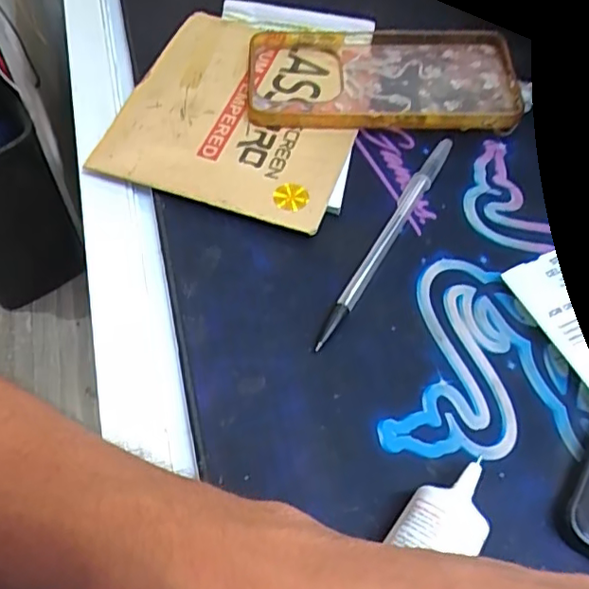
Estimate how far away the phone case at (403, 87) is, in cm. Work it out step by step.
Opposite edges: (247, 77), (518, 82)
Actual size ≈ 17.3 cm
Size in the image = sqrt((518 - 247)^2 + (82 - 77)^2) = 271 px
Focal length ≈ 590 px
Distance from the camera = focal length * actual size / size in the image = 590 * 17.3 / 271 = 37.7 cm
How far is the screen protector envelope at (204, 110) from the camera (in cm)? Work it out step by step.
Opposite edges: (134, 87), (351, 150)
Actual size ≈ 13.7 cm
Size in the image = sqrt((351 - 134)^2 + (150 - 87)^2) = 226 px
Distance from the camera = focal length * actual size / size in the image = 590 * 13.7 / 226 = 35.8 cm
